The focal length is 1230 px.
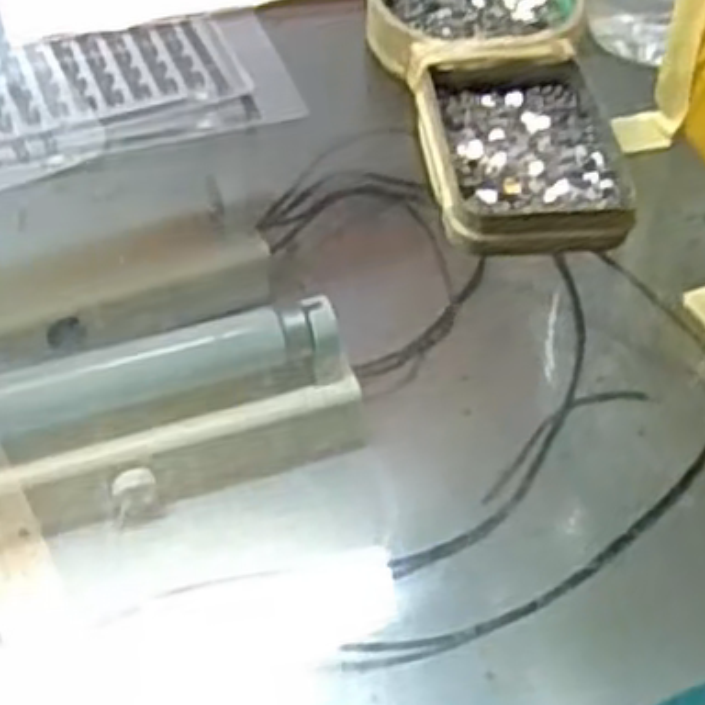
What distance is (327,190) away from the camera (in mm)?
658

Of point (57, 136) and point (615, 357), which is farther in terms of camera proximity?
point (615, 357)

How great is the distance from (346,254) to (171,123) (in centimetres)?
22.0

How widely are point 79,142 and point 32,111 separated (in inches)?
1.17

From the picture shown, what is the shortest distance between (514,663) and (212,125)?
0.378m

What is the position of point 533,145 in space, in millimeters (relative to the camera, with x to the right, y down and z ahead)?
(63, -73, 432)

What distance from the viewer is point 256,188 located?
651 millimetres

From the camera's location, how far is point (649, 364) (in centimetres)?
59.9

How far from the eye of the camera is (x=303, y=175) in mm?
650

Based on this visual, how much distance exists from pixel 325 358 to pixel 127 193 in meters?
0.201

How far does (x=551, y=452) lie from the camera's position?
569mm

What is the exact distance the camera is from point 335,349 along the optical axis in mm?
532

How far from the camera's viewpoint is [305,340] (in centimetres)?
52.2

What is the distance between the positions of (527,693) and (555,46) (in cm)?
38.2

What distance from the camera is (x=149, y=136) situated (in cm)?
43.7

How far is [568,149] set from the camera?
1.408 ft

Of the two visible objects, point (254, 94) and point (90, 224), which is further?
point (90, 224)

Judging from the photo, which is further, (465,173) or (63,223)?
(63,223)

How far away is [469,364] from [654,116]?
175 mm

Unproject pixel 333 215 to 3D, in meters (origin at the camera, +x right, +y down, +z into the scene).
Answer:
(-0.011, -0.074, 0.661)

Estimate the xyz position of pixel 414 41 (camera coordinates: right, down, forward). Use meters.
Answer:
(0.023, -0.116, 0.453)
